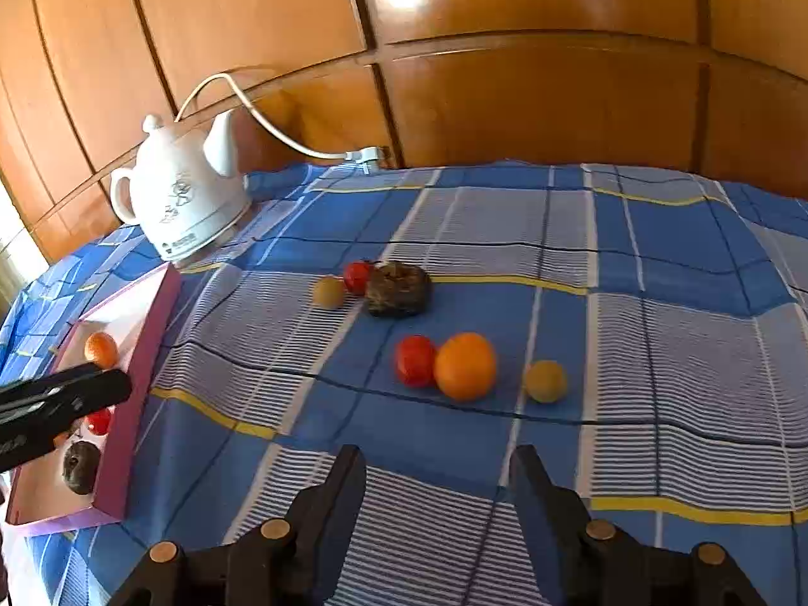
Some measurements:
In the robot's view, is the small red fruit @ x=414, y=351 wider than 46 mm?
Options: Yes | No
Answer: No
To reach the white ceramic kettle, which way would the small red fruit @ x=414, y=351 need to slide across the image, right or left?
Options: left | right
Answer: left
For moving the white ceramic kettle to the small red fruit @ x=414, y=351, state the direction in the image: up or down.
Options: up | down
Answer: down
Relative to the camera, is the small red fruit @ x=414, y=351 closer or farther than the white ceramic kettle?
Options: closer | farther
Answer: closer
